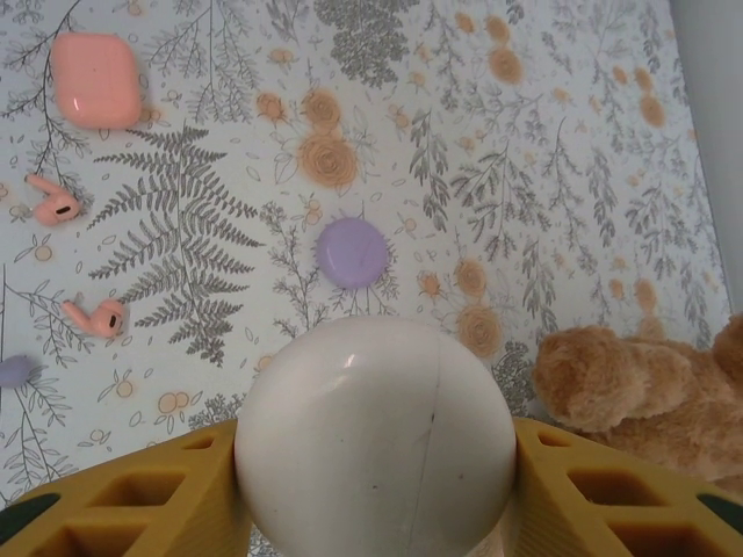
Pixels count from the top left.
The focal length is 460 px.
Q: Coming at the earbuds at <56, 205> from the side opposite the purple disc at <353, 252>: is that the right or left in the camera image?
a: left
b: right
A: a
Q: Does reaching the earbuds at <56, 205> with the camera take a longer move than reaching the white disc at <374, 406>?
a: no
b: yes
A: b
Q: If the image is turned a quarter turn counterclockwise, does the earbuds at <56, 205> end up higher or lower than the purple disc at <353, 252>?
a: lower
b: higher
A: a
